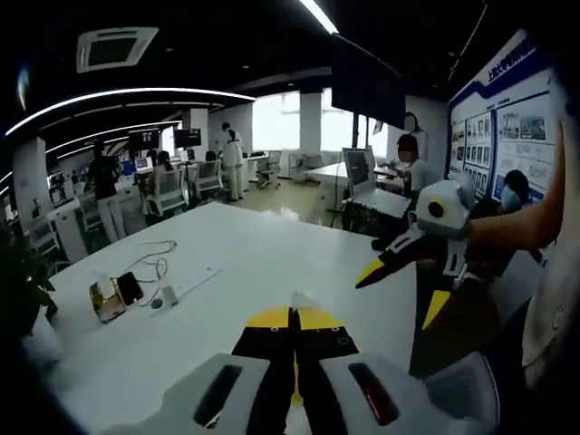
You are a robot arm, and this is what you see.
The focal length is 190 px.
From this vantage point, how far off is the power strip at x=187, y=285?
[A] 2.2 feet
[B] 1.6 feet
[B]
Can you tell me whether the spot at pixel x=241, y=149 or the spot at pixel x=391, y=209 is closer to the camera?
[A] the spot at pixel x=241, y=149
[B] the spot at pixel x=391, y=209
[B]
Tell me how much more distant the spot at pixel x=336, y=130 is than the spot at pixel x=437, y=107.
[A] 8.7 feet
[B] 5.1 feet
[B]
